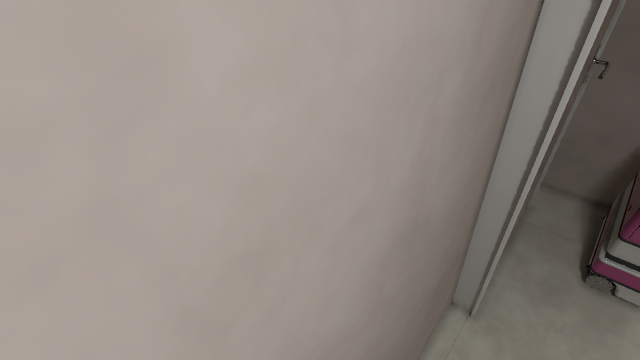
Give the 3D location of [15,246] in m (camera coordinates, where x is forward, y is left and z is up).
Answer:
(0.149, 0.134, -0.029)

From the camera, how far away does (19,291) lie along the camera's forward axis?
157 millimetres

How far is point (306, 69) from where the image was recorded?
25.0 cm

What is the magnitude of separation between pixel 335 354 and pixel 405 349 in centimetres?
72.5

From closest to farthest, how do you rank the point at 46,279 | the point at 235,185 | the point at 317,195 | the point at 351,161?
the point at 46,279
the point at 235,185
the point at 317,195
the point at 351,161

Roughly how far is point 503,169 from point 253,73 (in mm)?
1079

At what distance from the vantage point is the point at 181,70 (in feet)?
0.58

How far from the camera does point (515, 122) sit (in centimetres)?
96.6

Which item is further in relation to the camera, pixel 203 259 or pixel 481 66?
pixel 481 66

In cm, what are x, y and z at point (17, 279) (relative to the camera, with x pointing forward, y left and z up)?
(15.5, 13.8, -4.5)

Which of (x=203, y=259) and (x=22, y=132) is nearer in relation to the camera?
(x=22, y=132)

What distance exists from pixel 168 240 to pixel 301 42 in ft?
0.52

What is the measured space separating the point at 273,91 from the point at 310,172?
3.68 inches

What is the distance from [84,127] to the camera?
152 mm

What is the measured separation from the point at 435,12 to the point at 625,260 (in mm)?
1798

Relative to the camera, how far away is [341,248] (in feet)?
1.39

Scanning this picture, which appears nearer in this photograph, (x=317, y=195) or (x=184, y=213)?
(x=184, y=213)

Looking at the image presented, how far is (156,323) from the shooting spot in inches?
9.09

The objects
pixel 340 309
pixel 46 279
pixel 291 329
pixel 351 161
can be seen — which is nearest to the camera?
pixel 46 279

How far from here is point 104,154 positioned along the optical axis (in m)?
0.16

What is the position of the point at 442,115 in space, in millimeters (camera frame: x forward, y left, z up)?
(528, -191, 100)

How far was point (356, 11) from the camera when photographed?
26.9 cm

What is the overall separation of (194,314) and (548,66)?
3.095ft
